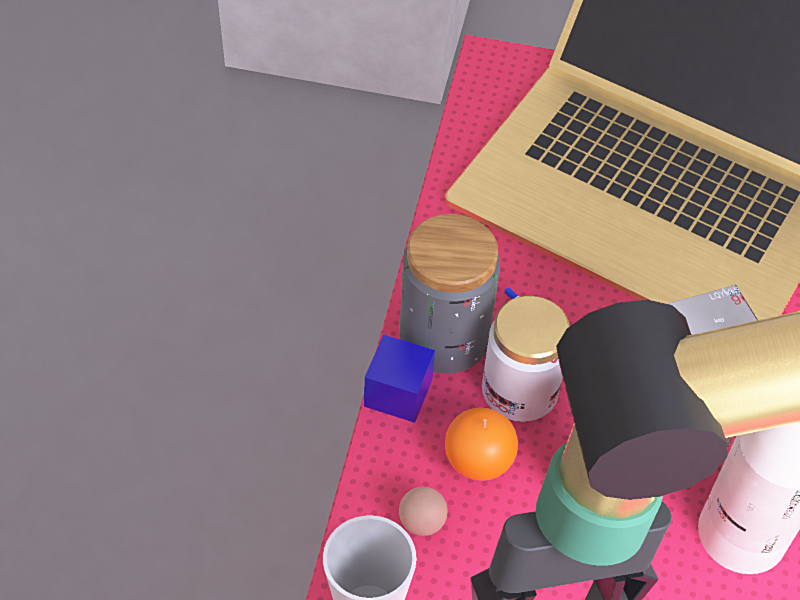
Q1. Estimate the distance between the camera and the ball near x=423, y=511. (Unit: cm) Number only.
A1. 108

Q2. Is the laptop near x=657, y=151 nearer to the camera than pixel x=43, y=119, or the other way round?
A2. laptop near x=657, y=151

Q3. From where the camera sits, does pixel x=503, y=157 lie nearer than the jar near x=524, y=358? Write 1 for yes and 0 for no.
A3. 0

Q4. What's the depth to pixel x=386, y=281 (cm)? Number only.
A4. 211

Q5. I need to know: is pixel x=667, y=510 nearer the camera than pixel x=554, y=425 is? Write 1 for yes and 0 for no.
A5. 1

